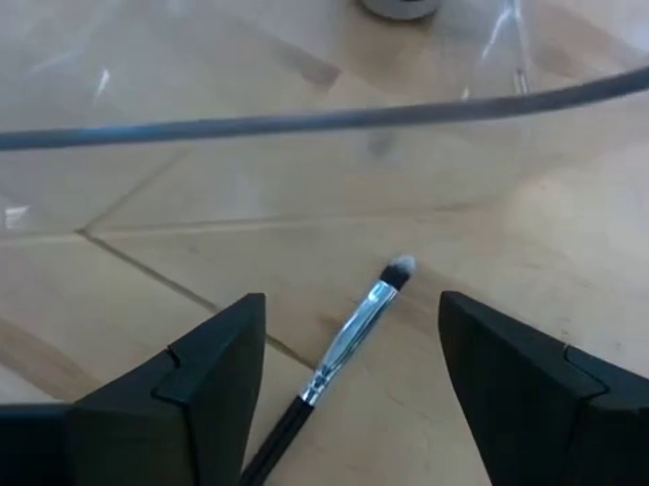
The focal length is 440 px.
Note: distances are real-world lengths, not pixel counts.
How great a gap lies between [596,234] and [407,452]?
0.091m

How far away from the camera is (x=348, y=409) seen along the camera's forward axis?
13.0 cm

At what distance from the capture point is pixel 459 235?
0.457ft

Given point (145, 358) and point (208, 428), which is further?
point (145, 358)

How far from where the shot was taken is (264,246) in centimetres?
13.7

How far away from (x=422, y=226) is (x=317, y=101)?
5.3 centimetres

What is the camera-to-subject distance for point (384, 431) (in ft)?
0.424

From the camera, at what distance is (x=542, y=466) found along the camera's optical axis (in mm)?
69

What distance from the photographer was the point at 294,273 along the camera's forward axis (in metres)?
0.136

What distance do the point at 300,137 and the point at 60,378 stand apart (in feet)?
0.342

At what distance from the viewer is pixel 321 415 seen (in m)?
0.130

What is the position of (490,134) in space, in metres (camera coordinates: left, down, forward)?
(-0.054, -0.036, 0.145)

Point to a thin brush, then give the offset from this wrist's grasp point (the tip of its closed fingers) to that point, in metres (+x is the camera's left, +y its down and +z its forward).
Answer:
[350,336], offset (0.002, 0.011, 0.023)

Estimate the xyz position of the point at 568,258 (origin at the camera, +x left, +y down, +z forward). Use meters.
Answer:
(-0.077, 0.005, 0.139)

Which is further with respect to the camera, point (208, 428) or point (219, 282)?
point (219, 282)

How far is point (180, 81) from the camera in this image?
145 mm
